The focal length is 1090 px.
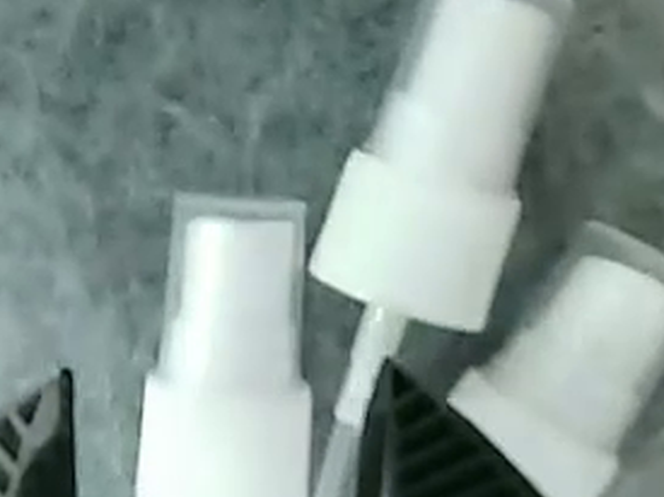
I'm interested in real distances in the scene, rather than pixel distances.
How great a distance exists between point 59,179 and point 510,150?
59 mm

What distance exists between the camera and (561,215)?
148 millimetres

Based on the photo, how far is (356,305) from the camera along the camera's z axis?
148 millimetres

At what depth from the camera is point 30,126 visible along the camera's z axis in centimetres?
14.3

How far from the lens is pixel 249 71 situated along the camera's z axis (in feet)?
0.469

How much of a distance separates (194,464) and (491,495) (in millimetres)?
44

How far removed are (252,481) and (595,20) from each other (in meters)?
0.073

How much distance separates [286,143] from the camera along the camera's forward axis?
145 millimetres

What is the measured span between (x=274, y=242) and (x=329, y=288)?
1.3 centimetres

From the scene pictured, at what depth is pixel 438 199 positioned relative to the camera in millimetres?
133

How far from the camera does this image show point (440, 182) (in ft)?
0.437

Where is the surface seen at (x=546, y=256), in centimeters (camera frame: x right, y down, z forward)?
(2.8, 0.1, 14.9)

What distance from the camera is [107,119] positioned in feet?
0.470

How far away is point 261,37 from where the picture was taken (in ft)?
0.467

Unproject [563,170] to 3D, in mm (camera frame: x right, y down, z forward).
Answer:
(30, -10, 147)

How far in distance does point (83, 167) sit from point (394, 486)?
0.063m

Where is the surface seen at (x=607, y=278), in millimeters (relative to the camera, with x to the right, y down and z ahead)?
(33, 4, 140)

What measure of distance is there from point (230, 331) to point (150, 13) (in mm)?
43
